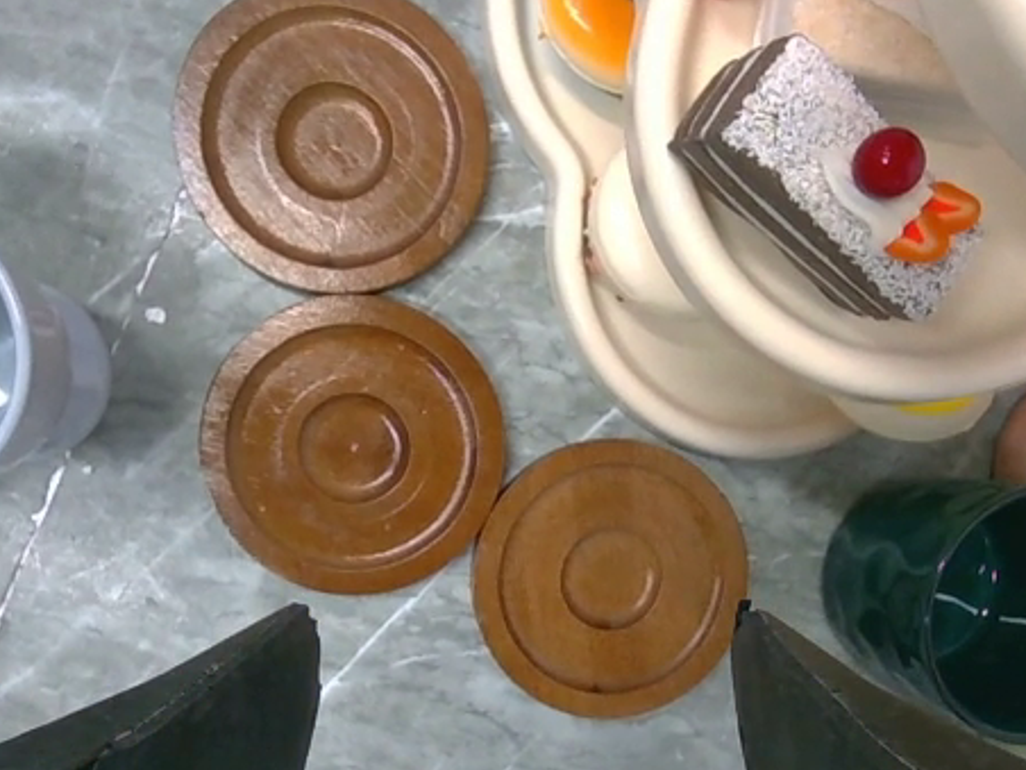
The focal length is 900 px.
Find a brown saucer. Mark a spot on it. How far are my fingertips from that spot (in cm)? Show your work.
Where the fingertips would meet: at (522, 626), depth ≈ 14.9 cm
Brown saucer: at (611, 571), depth ≈ 35.0 cm
Ahead = object depth − fingertip depth = 35.0 − 14.9 = 20.1 cm
Right of the fingertips ≈ 2.8 cm
Down from the fingertips ≈ 0.4 cm
Total distance = √(ahead² + right² + down²) = √(20.1² + 2.8² + 0.4²) = 20.3 cm
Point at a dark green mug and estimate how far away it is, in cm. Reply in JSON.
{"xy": [1008, 605], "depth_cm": 36.4}
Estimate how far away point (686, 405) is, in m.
0.345
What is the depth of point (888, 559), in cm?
32.2
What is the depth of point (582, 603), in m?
0.350
